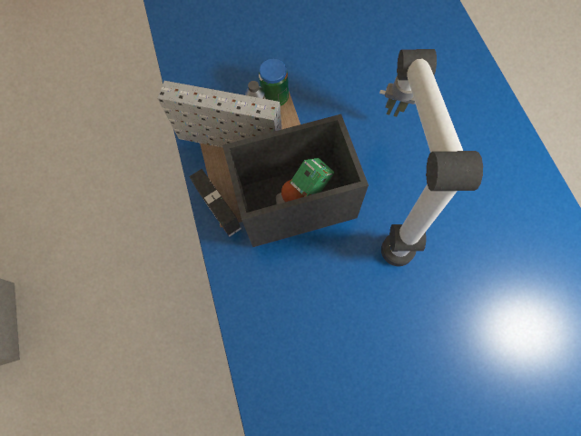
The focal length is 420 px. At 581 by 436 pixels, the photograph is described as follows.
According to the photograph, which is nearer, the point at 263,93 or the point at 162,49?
the point at 263,93

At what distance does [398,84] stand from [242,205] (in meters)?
0.476

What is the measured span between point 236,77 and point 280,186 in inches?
16.19

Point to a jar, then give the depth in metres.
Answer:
[274,80], 1.192 metres

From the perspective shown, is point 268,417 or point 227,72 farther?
point 227,72

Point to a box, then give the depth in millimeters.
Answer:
(311, 177), 1014 millimeters

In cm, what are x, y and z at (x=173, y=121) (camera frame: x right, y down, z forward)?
(-32.6, -27.1, 118.7)

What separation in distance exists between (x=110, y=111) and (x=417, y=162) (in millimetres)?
1863

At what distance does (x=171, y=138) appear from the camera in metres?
2.324

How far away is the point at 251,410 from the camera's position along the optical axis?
1019 millimetres

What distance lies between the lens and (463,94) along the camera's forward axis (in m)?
1.309

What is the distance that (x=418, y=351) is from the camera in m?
1.054

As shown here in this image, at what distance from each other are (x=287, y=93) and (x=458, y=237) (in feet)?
2.124

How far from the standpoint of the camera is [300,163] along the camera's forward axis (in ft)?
3.902

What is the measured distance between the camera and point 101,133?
92.49 inches

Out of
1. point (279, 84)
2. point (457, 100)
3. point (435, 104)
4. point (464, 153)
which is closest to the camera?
point (464, 153)

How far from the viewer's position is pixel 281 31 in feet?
4.640

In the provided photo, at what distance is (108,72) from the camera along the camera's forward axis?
2491 millimetres

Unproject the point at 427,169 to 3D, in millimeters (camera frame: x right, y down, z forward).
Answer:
(239, -85, 741)
